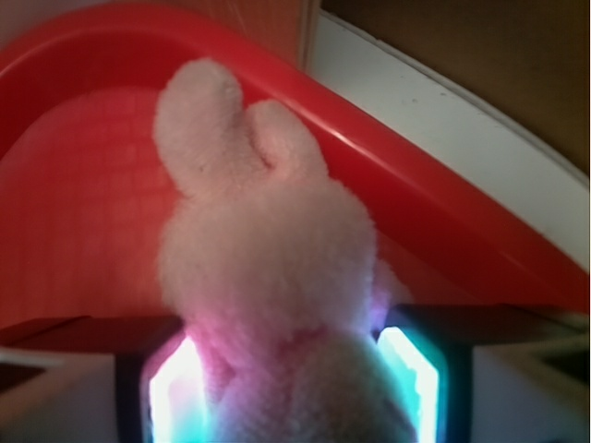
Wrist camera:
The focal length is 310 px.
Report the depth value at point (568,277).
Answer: ~6.9 cm.
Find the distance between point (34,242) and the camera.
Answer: ~8.6 cm.
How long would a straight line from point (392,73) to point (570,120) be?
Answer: ~5.8 cm.
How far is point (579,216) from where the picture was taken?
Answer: ~9.2 cm.
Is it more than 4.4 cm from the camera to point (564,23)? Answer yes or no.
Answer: Yes.
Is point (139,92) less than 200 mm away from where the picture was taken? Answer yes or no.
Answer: Yes.
